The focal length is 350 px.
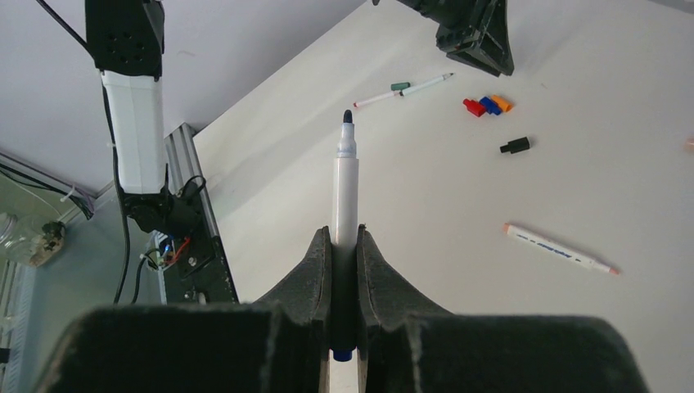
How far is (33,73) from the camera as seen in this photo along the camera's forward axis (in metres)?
0.644

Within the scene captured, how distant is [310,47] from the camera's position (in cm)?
75.9

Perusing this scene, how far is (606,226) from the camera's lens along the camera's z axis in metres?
0.362

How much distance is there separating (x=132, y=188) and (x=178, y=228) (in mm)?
113

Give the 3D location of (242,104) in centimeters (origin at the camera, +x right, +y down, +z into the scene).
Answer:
(-23.3, -20.1, 76.6)

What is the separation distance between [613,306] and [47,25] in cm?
91.6

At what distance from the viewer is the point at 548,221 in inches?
15.30

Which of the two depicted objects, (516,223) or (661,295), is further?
(516,223)

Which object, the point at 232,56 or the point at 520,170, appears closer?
the point at 520,170

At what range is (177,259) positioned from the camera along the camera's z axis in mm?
602

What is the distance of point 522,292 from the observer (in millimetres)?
366

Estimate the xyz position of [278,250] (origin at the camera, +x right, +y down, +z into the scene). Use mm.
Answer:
(-107, 80, 530)

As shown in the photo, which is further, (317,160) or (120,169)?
(317,160)

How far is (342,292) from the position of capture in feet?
0.353

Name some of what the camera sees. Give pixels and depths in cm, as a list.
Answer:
- white pen [345, 184]: 12.2 cm

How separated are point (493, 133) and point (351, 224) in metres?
0.407

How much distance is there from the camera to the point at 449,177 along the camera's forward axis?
46.6 cm

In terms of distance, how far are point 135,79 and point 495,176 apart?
438mm
